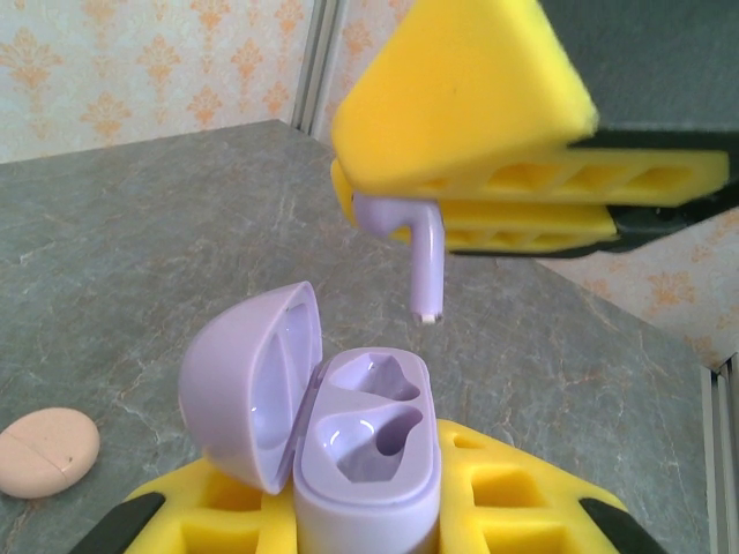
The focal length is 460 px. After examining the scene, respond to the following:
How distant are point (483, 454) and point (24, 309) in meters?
0.369

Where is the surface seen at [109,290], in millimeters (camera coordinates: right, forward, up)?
(-207, 366, -10)

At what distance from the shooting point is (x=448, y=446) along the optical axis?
7.9cm

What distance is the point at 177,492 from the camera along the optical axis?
0.065 metres

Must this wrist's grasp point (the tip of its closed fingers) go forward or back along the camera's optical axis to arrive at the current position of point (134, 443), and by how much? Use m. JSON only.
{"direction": "forward", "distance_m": 0.182}

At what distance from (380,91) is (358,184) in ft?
0.050

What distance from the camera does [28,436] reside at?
9.51 inches

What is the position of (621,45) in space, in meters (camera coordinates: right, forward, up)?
(0.035, 0.061, 0.032)

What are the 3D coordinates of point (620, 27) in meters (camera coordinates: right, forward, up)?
(0.035, 0.061, 0.034)

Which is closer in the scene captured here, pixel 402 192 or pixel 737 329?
pixel 402 192

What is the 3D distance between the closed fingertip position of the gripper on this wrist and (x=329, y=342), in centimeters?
29.8

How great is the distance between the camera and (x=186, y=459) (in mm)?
277

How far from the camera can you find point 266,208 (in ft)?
1.750

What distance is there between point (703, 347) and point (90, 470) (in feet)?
2.267

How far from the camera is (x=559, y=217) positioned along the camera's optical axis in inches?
3.90

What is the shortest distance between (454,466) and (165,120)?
25.20 inches

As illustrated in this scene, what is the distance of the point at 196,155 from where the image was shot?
1.936 feet

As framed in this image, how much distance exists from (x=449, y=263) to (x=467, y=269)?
23 mm

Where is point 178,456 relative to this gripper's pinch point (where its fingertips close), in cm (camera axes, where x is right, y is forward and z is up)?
(-11.5, 18.3, -7.5)

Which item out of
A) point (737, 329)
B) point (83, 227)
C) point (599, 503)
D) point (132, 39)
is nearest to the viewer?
point (599, 503)

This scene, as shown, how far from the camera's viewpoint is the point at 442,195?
79 millimetres

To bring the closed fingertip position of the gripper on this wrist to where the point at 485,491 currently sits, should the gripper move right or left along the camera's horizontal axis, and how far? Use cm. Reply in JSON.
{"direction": "right", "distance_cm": 1.8}

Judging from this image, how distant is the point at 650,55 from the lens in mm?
61

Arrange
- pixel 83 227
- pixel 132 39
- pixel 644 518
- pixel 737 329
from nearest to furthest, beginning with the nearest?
pixel 644 518 → pixel 83 227 → pixel 132 39 → pixel 737 329

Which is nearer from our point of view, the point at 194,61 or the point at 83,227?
the point at 83,227

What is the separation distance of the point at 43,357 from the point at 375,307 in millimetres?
270
